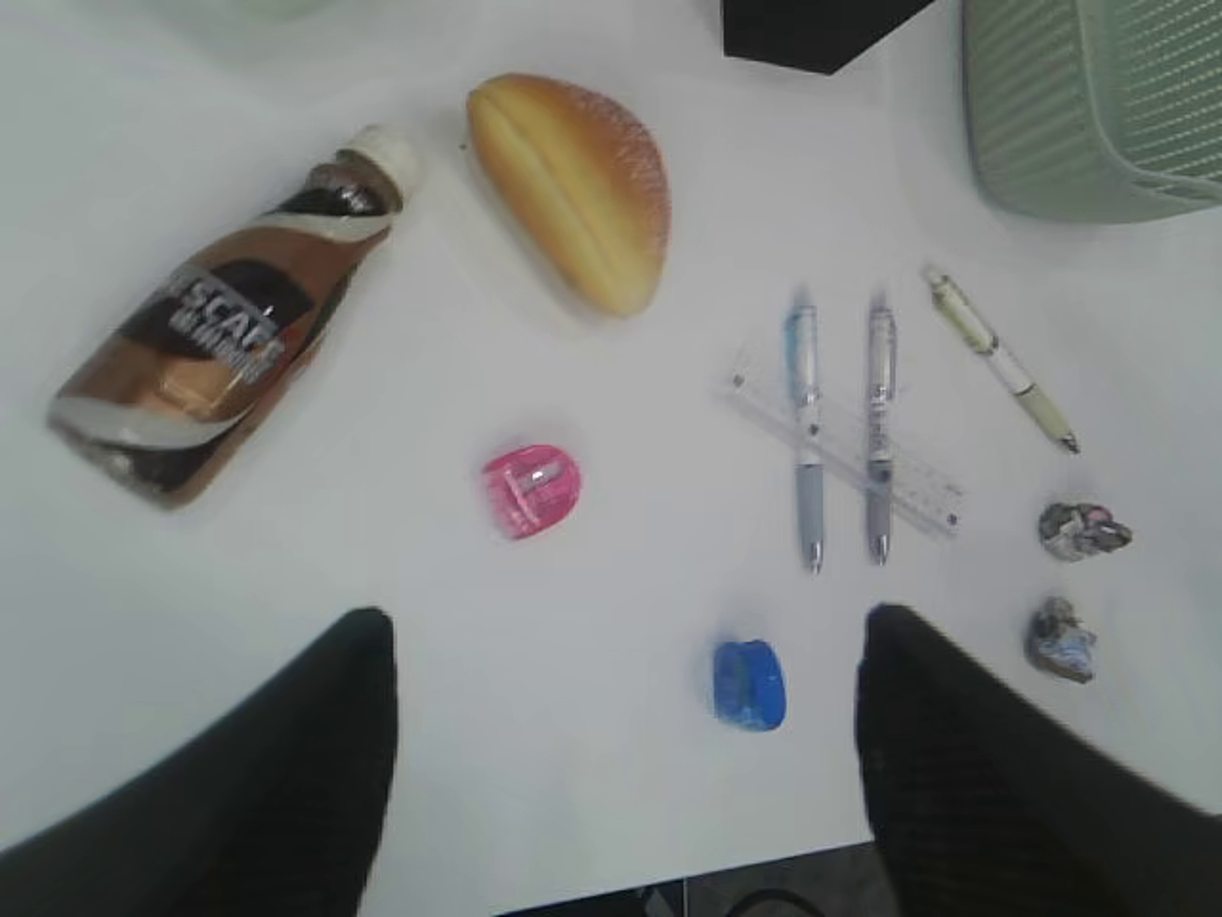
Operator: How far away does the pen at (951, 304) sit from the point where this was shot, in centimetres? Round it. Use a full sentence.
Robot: In camera coordinates, the pen at (951, 304) has a depth of 53cm.
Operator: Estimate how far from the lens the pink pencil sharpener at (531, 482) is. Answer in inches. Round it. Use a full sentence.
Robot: The pink pencil sharpener at (531, 482) appears at a camera distance of 16in.
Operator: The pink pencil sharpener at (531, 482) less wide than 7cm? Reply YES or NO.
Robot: YES.
